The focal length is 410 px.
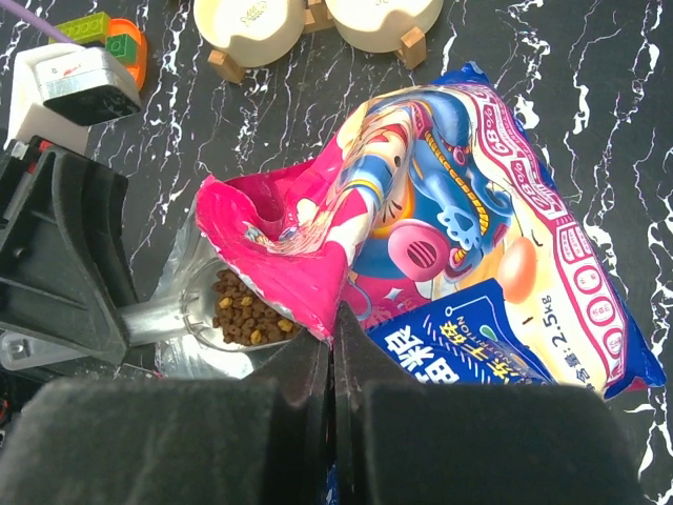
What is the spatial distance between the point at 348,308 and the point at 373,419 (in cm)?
10.3

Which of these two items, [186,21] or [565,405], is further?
[186,21]

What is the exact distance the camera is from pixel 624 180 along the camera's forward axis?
39.3 cm

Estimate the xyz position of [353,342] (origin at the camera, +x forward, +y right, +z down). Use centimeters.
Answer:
(10.2, 0.4, 2.1)

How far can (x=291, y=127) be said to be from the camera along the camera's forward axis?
486 mm

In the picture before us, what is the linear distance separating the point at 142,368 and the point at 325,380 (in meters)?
0.476

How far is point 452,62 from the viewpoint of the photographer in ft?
1.484

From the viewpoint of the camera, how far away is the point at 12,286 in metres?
0.224

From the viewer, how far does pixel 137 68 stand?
21.13 inches

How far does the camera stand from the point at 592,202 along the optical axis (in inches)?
15.61

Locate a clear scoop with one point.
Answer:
(201, 317)

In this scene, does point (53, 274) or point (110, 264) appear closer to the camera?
point (53, 274)

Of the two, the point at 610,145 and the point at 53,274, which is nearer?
the point at 53,274

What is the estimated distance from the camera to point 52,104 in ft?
0.746

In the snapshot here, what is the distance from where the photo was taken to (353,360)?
9.1 cm

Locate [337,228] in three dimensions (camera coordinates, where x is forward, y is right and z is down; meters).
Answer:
(0.129, 0.000, -0.009)

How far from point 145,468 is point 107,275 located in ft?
0.858

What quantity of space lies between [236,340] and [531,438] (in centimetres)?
23.4
